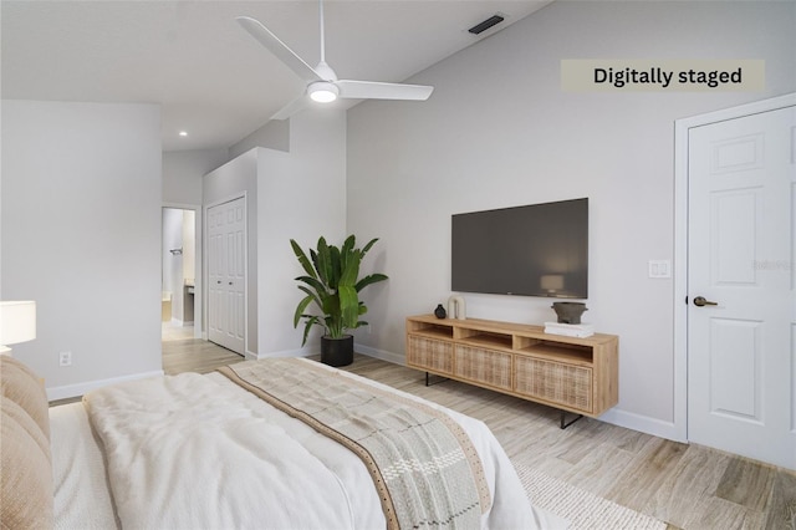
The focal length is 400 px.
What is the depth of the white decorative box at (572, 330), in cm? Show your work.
Edge pixels: (543, 328), (595, 331)
Actual size ≈ 35.9 cm
Apparent size = √((595 - 543)² + (331 - 328)²) = 52 px
Distance = focal length × actual size / apparent size = 400 × 35.9 / 52 = 276.2 cm
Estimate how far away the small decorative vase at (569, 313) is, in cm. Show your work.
Edge pixels: (551, 308), (588, 309)
Actual size ≈ 25.8 cm
Apparent size = √((588 - 551)² + (309 - 308)²) = 37 px
Distance = focal length × actual size / apparent size = 400 × 25.8 / 37 = 278.9 cm
